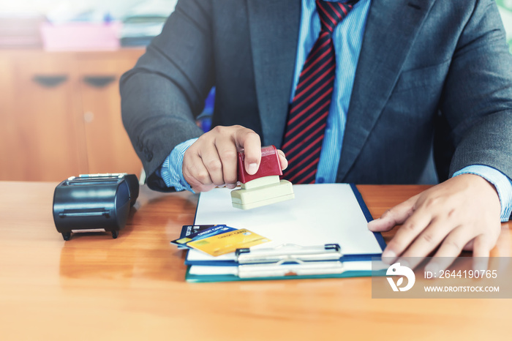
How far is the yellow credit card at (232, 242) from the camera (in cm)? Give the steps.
Edges: (187, 244), (268, 239)
Physical size ≈ 10.0 cm
Size in pixels = √((268 - 187)² + (244 - 239)²) = 81 px
Focal length ≈ 430 px
Depth = focal length × physical size / size in pixels = 430 × 10.0 / 81 = 53.1 cm
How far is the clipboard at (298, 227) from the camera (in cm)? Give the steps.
Edges: (187, 252), (385, 242)
Physical size ≈ 25.7 cm
Size in pixels = √((385 - 187)² + (252 - 242)²) = 198 px
Depth = focal length × physical size / size in pixels = 430 × 25.7 / 198 = 55.8 cm
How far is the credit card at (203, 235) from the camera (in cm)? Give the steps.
Edges: (171, 242), (236, 229)
Physical size ≈ 8.6 cm
Size in pixels = √((236 - 171)² + (242 - 229)²) = 66 px
Depth = focal length × physical size / size in pixels = 430 × 8.6 / 66 = 56.0 cm
